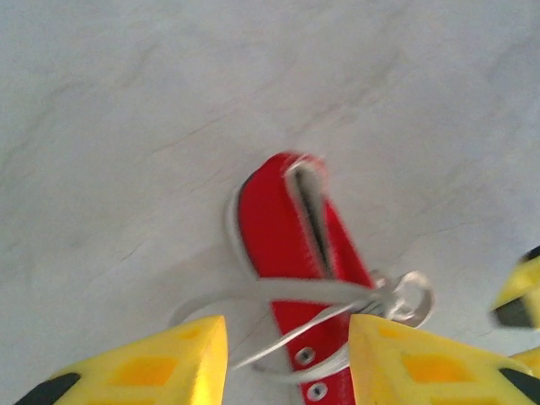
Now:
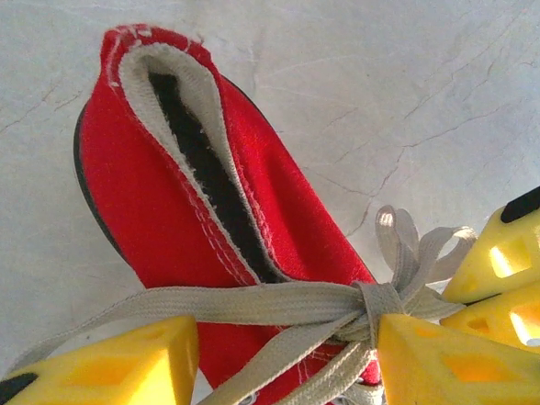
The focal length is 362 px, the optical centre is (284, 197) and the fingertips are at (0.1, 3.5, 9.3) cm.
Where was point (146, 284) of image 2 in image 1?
[260, 275]
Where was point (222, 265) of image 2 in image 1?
[307, 264]
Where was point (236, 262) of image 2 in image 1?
[314, 266]
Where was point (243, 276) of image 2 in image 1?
[317, 271]
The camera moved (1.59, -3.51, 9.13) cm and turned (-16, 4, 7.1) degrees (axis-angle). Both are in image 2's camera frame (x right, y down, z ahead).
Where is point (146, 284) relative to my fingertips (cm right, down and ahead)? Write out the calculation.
In image 1: (260, 275)
Lens distortion: small
Without the rotation = (260, 275) rotated by (16, -4, -7.1) degrees = (239, 177)
Disparity in y = 177 - 284 = -107 px
Pixels from centre = 177 - 197 = -20 px
Depth = (focal length · move down - pixels from centre · move ahead) / disparity = (362 · (-3.51) - (-20) · 9.13) / (-107) = (-1270.62 - (-182.6)) / (-107) = -1088.02 / (-107) = 10.2 cm
Right of the camera = (x - centre x) · depth / focal length = (146 - 284) · 10.2 / 362 = -3.9 cm
Down from the camera = (y - centre y) · depth / focal length = (284 - 197) · 10.2 / 362 = 2.5 cm
Offset = (right, down, depth) - fingertips = (-3.9, 2.5, 10.2) - (0.1, 3.5, 9.3) = (-4.0, -1.0, 0.9) cm
Would closing now pinch that exact spot? maybe
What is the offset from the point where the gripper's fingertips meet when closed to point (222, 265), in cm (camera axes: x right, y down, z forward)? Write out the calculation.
In image 1: (307, 264)
Lens distortion: small
Without the rotation = (307, 264) rotated by (16, -4, -7.1) degrees = (283, 160)
Disparity in y = 160 - 265 = -105 px
Pixels from centre = 160 - 197 = -37 px
Depth = (focal length · move down - pixels from centre · move ahead) / disparity = (362 · (-3.51) - (-37) · 9.13) / (-105) = (-1270.62 - (-337.81)) / (-105) = -932.81 / (-105) = 8.9 cm
Right of the camera = (x - centre x) · depth / focal length = (222 - 284) · 8.9 / 362 = -1.5 cm
Down from the camera = (y - centre y) · depth / focal length = (265 - 197) · 8.9 / 362 = 1.7 cm
Offset = (right, down, depth) - fingertips = (-1.5, 1.7, 8.9) - (0.1, 3.5, 9.3) = (-1.6, -1.8, -0.4) cm
Would closing now pinch that exact spot? no
